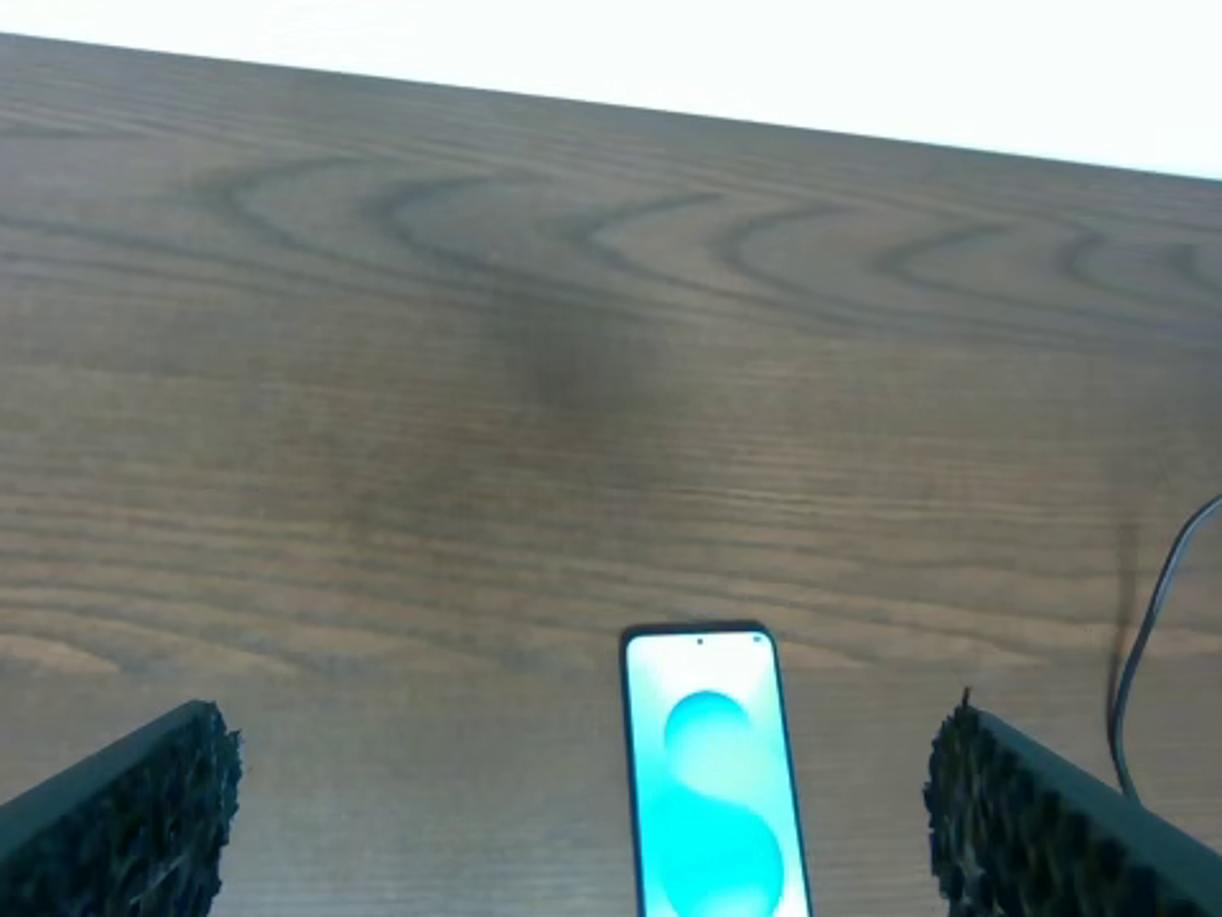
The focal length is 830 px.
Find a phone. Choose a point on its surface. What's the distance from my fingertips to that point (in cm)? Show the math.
Where the fingertips would meet: pixel (583, 752), depth ≈ 9.5 cm
Phone: pixel (706, 729), depth ≈ 38.1 cm
Forward = object depth - fingertip depth = 38.1 - 9.5 = 28.6 cm
Right of the fingertips ≈ 5.4 cm
Down from the fingertips ≈ 9.1 cm
Distance = √(forward² + right² + down²) = √(28.6² + 5.4² + 9.1²) = 30.5 cm
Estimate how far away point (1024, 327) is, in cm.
52.4
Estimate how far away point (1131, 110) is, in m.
0.553
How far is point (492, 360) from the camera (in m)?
0.444
